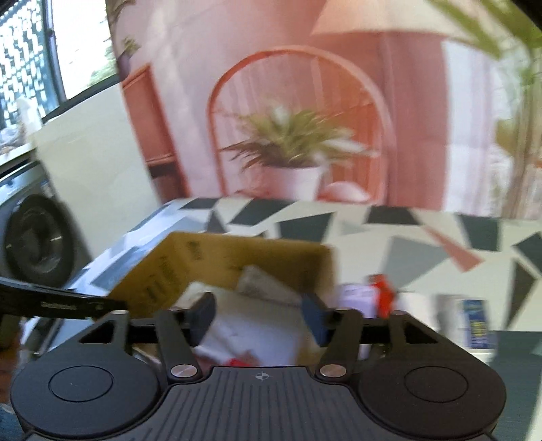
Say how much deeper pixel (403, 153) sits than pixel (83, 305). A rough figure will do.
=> 19 centimeters.
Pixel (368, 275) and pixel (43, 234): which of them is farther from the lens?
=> Pixel (43, 234).
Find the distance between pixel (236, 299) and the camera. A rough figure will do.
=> 31 centimeters.
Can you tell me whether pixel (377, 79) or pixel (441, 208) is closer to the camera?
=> Pixel (377, 79).
